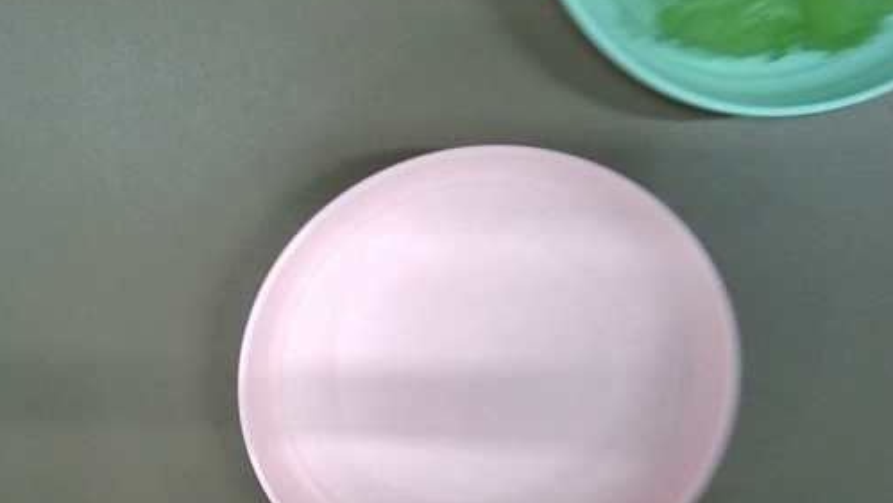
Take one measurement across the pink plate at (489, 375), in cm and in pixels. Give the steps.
True size ≈ 20.5 cm
Edges: (240, 422), (736, 331)
Size in pixels = √((736 − 240)² + (422 − 331)²) = 504 px
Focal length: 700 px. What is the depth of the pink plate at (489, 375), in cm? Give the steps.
Distance = focal length × true size ÷ size in pixels = 700 × 20.5 ÷ 504 = 28.5 cm
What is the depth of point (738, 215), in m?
0.286
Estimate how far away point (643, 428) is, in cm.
30.6
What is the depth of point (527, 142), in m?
0.279
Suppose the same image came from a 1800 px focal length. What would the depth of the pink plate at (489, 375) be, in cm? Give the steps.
Distance = focal length × true size ÷ size in pixels = 1800 × 20.5 ÷ 504 = 73.2 cm
